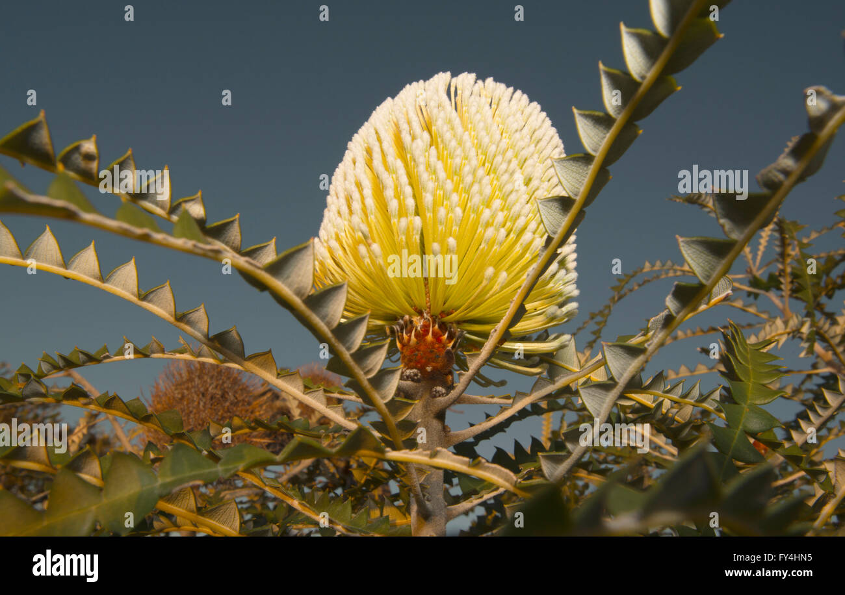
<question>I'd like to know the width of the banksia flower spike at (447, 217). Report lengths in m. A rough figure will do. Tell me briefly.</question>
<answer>It's about 0.11 metres across.</answer>
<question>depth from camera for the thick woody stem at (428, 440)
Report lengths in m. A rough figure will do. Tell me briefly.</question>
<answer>Its depth is about 0.24 metres.</answer>
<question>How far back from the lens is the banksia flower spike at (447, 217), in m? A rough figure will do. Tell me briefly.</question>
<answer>Around 0.24 metres.</answer>
